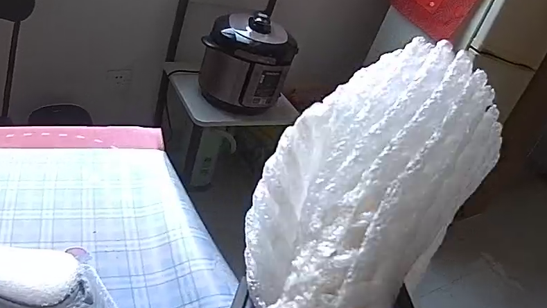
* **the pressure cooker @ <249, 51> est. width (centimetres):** 26.2
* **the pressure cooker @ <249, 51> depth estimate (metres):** 1.154
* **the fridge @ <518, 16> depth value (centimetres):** 128.2
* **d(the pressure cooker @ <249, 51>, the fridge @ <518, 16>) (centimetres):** 91.7
